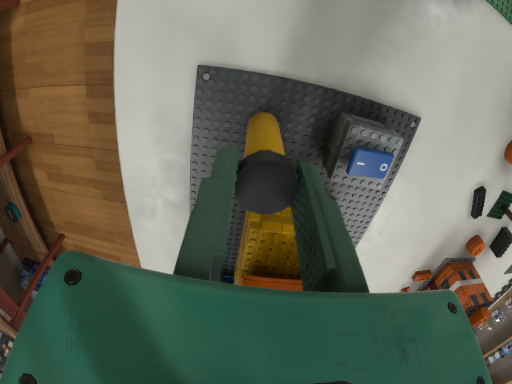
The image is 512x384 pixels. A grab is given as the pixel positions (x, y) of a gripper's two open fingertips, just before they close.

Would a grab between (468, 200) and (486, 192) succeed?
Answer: Yes

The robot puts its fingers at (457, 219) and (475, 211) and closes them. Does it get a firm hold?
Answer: No

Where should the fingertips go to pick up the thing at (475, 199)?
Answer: [[466, 207], [486, 197]]

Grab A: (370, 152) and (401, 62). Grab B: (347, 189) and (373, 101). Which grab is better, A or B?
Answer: B

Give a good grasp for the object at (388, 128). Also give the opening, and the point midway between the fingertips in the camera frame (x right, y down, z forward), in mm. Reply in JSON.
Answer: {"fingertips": [[345, 189], [370, 100]], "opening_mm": 82, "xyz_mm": [83, -36, 188]}

